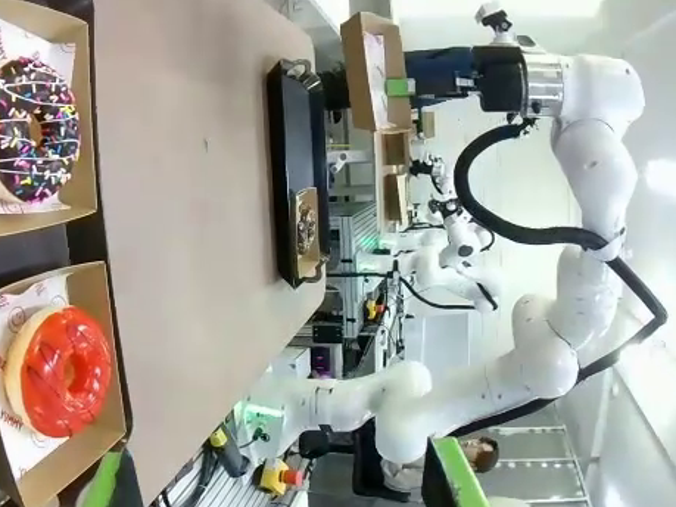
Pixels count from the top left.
Could you work out the distance between the spot at (49, 264) and the red donut seen at (62, 370), in cm? Return JSON.
Answer: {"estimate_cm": 8.5}
Find the distance between the red donut seen at (62, 370) and the camera. [cm] Return JSON.
Answer: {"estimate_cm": 31.8}
What's the length of the vector from the spot at (340, 316) to the spot at (286, 398), in cm? Return JSON.
Answer: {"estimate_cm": 161.7}
Could you work out the distance between the spot at (19, 170) and the spot at (240, 438), in cm? Return JSON.
Answer: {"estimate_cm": 86.4}
Along the viewing direction, how far away is the spot at (542, 61), in cm? Return JSON.
Answer: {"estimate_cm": 65.3}
